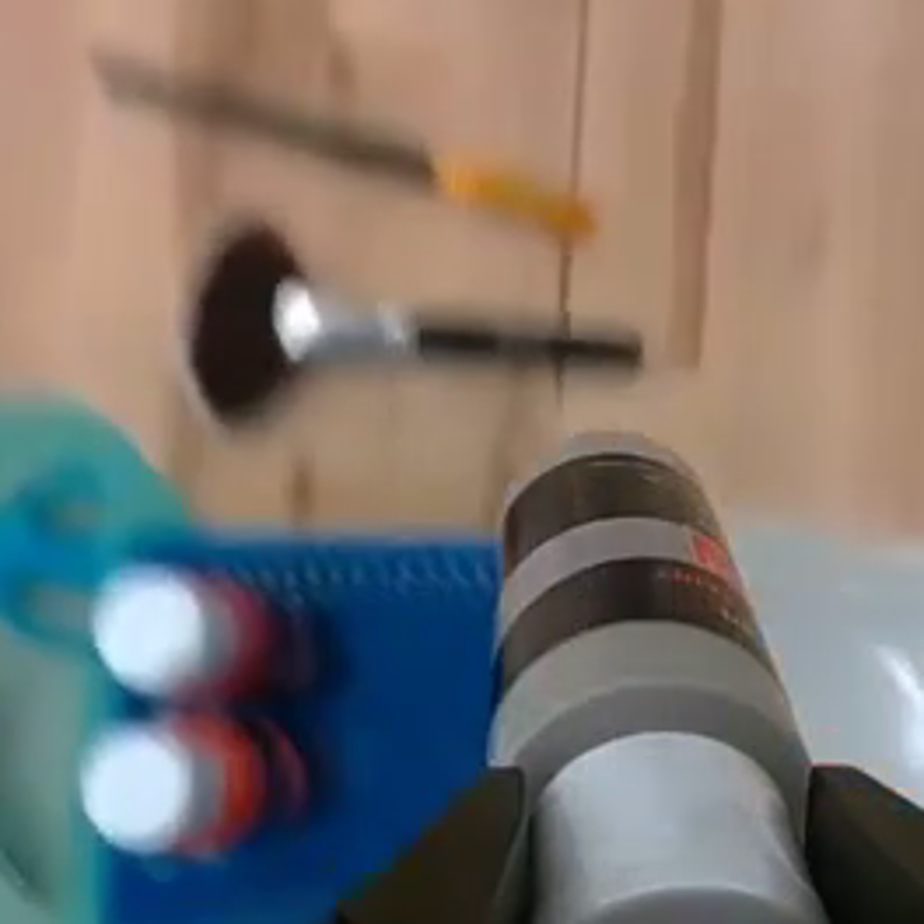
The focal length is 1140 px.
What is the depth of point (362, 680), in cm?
35.8
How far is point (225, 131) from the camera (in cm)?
38.1
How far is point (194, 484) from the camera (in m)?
0.37
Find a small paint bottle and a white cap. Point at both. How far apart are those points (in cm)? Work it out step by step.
Small paint bottle: at (190, 778), depth ≈ 26.1 cm
White cap: at (166, 642), depth ≈ 26.2 cm
Gap in the image plane ≈ 3.2 cm
Depth gap = 26.2 - 26.1 = 0.1 cm
Distance = √(gap in the image plane² + depth gap²) = √(3.2² + 0.1²) = 3.2 cm
